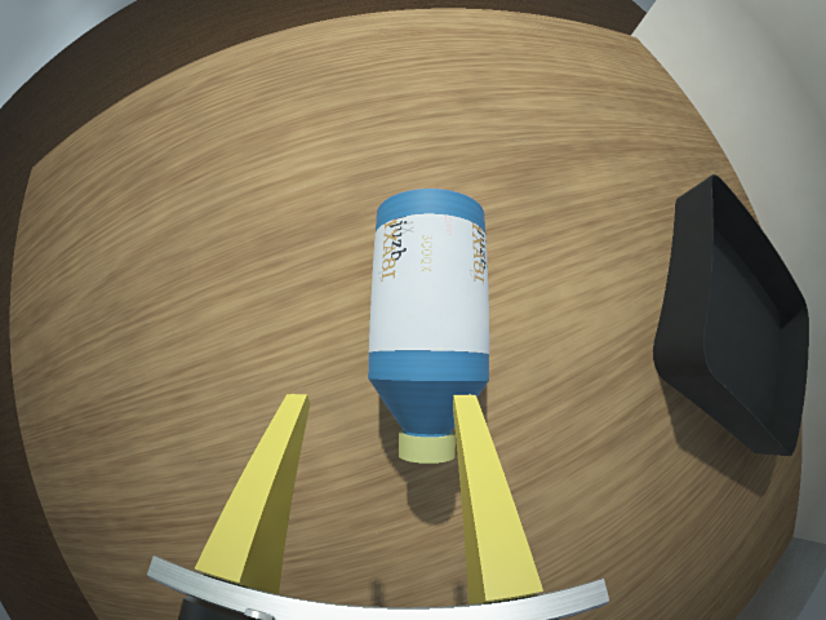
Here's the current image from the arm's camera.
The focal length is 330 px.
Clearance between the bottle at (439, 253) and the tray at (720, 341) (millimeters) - 167 mm
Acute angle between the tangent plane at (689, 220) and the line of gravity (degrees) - 0 deg
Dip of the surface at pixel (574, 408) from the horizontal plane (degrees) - 0 deg
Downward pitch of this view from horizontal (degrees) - 77 deg
